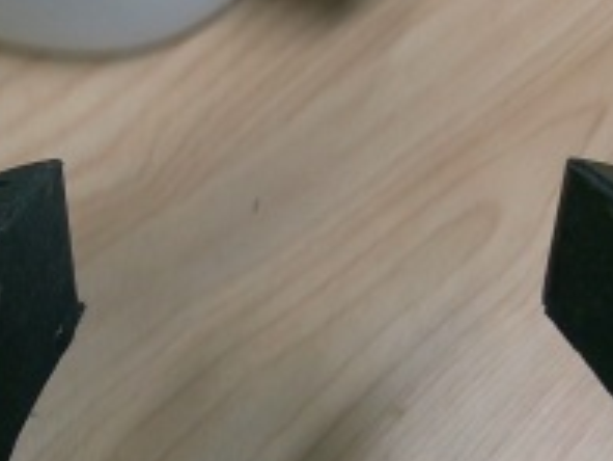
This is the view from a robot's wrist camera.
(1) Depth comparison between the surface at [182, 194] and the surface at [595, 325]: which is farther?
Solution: The surface at [182, 194]
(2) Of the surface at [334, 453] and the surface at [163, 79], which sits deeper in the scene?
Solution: The surface at [163, 79]
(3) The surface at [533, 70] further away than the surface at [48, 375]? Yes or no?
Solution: Yes
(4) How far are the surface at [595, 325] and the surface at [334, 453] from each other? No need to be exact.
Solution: 55 mm
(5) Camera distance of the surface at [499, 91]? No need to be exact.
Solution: 178 mm
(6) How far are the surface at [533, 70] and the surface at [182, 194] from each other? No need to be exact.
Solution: 101 mm
